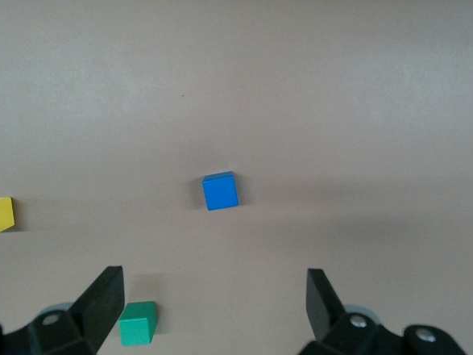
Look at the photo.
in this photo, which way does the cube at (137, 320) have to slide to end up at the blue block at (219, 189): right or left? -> right
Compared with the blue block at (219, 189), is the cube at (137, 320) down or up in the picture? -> down
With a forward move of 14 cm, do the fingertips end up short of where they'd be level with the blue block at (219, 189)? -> yes
